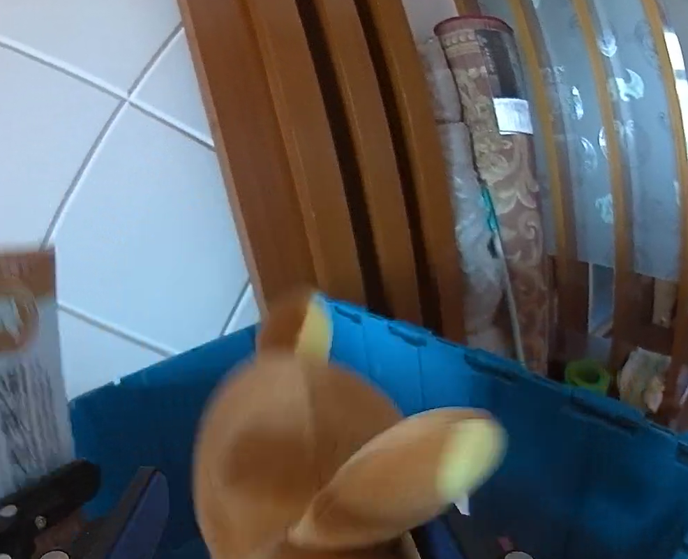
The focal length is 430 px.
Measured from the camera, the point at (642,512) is 22.9 cm away.
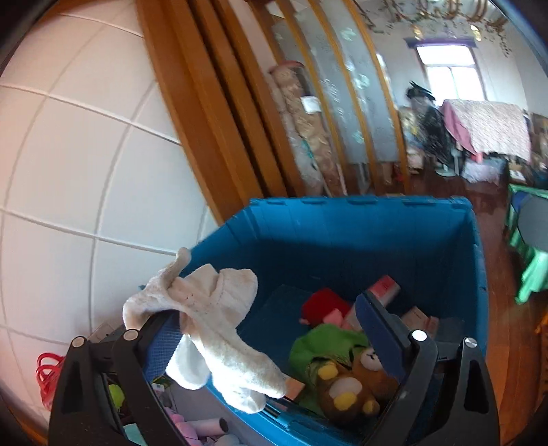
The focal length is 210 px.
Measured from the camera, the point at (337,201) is 42.9 cm away.
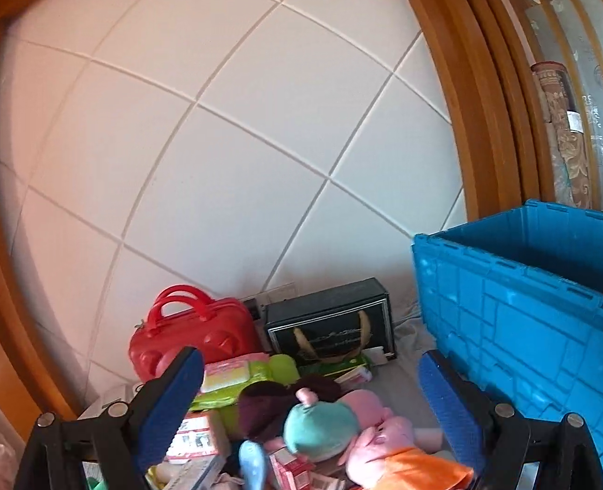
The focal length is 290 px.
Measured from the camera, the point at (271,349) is 60.1 cm away.
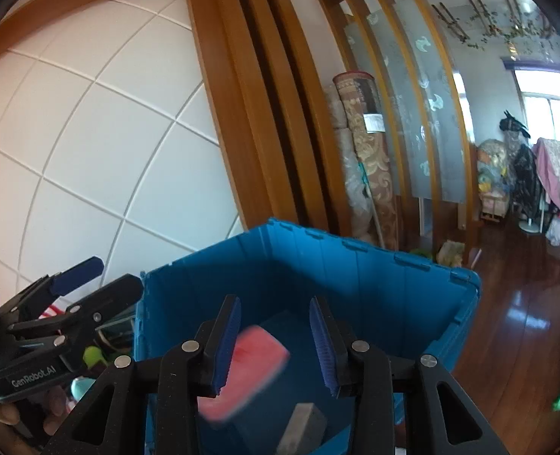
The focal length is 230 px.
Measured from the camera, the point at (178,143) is 79.4 cm away.
